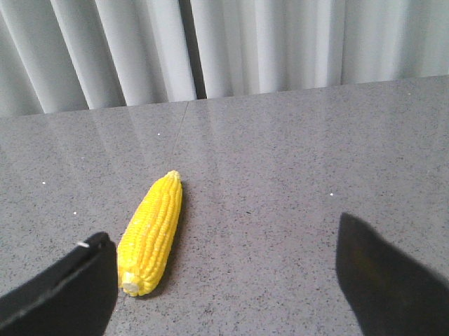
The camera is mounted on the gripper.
Is the corn left or right of the gripper, and by how much?
Answer: 79 millimetres left
